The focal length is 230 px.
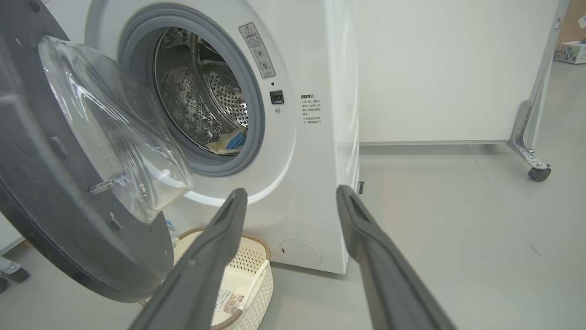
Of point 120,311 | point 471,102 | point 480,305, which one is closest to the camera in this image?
point 480,305

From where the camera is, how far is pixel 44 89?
184mm

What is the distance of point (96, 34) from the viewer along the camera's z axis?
0.416 metres

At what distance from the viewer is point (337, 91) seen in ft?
1.128

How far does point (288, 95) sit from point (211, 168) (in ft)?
0.888

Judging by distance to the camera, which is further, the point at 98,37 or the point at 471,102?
the point at 471,102

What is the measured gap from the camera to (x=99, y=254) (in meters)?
0.200

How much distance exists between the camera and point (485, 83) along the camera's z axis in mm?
780

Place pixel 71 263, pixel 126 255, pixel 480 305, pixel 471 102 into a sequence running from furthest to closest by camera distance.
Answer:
pixel 471 102 → pixel 480 305 → pixel 126 255 → pixel 71 263

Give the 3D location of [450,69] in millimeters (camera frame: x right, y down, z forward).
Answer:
(559, -325, 786)

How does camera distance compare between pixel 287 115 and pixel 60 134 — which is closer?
pixel 60 134

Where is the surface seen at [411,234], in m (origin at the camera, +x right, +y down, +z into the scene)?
(0.351, 0.214, 0.657)

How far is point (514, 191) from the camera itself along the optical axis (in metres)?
0.734

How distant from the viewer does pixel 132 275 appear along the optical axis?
231 millimetres

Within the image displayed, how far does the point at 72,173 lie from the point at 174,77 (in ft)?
1.834

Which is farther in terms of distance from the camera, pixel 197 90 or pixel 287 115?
pixel 197 90

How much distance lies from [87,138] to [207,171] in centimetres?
31.7

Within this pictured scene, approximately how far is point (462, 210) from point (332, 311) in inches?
20.65

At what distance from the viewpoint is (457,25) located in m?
0.717

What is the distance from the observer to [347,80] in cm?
44.3

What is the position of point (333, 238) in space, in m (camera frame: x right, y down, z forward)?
(0.089, 0.167, 0.492)

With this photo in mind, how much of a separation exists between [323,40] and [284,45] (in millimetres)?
56

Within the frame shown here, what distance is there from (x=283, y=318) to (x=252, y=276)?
0.134 metres
